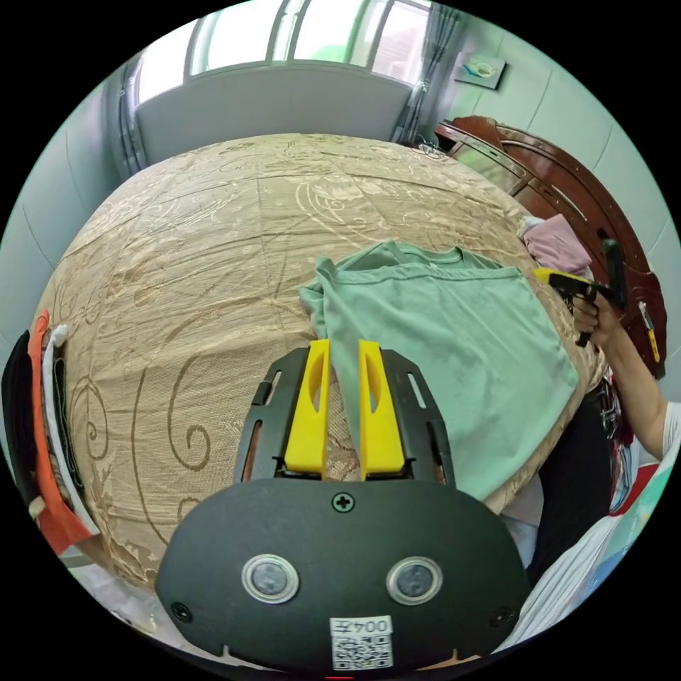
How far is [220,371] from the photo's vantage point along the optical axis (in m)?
0.22

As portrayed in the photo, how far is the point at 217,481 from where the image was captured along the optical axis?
0.541 feet

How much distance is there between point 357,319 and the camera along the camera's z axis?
0.861 feet

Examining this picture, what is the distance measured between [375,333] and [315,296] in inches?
3.76

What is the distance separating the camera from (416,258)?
35.1 cm

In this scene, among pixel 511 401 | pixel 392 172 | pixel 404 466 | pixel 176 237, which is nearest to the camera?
pixel 404 466

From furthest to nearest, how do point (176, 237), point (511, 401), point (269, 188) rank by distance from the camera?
point (269, 188) → point (176, 237) → point (511, 401)

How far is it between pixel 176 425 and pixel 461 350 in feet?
1.31

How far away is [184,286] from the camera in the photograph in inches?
10.32

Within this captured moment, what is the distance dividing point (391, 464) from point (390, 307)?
0.815ft

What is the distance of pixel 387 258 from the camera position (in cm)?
33.4

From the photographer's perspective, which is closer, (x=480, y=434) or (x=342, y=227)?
(x=480, y=434)

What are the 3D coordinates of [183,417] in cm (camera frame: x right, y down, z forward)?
(-19.1, 8.5, 18.8)

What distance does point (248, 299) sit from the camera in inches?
10.58

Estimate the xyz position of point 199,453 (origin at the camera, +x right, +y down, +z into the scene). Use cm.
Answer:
(-16.2, 12.1, 17.4)

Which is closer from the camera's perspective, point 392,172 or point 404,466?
point 404,466

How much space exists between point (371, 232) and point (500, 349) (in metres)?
0.35

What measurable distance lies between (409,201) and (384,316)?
49.8 cm

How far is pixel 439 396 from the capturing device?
23.4 centimetres

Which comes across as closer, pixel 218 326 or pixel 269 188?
pixel 218 326

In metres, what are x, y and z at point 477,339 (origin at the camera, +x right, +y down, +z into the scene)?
(0.230, -0.012, 0.297)

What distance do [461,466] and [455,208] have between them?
0.81 metres

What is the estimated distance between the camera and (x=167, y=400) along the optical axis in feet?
0.63
